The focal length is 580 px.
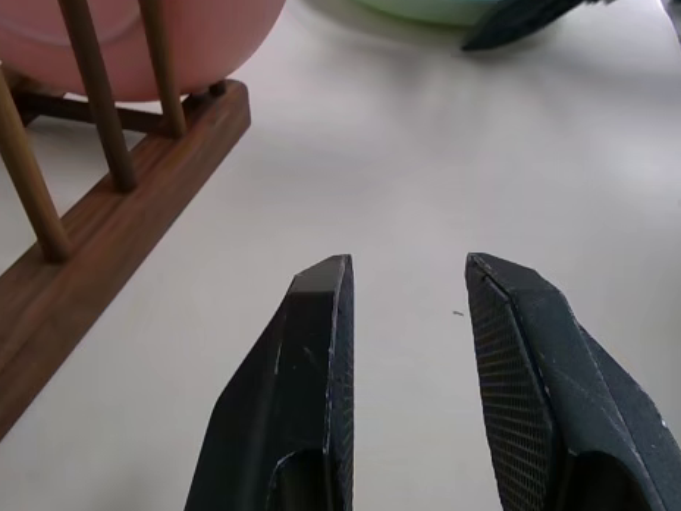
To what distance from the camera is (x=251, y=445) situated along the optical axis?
0.206ft

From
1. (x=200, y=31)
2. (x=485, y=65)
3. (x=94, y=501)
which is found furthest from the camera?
(x=485, y=65)

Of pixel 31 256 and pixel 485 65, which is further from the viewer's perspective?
pixel 485 65

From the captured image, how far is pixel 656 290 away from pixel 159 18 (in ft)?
0.666

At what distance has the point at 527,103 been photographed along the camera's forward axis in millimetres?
299

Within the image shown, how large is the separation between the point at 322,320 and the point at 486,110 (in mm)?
243

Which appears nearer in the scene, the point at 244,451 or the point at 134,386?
the point at 244,451

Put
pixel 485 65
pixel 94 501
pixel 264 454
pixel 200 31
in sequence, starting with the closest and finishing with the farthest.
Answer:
pixel 264 454, pixel 94 501, pixel 200 31, pixel 485 65

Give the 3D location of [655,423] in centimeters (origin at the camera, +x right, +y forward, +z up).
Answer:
(3.5, 6.3, -1.8)

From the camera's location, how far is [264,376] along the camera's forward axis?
71 mm

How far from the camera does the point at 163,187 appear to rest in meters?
0.216

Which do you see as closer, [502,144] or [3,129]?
[3,129]

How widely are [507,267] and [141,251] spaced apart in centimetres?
15.3

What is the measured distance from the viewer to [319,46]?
0.342 metres

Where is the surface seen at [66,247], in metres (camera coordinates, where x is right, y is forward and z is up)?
(-0.086, 0.183, 0.003)

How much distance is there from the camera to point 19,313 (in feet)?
0.554

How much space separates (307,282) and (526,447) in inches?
1.46

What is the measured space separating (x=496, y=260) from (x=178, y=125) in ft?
0.571

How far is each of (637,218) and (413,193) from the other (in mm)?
93

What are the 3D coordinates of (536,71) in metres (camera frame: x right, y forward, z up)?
(0.113, 0.325, 0.106)

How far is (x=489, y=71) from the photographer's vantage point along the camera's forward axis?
1.063ft

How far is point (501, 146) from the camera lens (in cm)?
26.8

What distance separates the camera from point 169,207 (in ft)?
0.725
